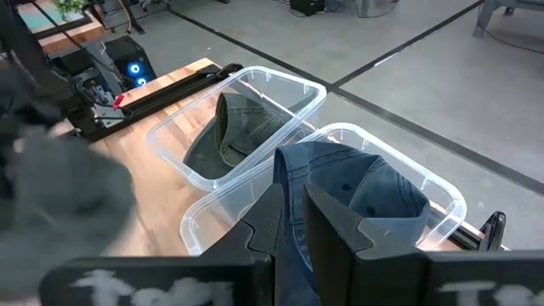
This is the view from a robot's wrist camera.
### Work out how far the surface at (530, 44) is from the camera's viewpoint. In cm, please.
~228.3 cm

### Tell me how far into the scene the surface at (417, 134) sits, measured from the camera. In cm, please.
~173.2 cm

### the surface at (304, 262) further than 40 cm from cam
no

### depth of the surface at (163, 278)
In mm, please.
~36 mm

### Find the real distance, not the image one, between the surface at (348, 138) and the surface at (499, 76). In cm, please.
~238.8 cm

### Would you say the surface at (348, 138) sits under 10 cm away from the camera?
no

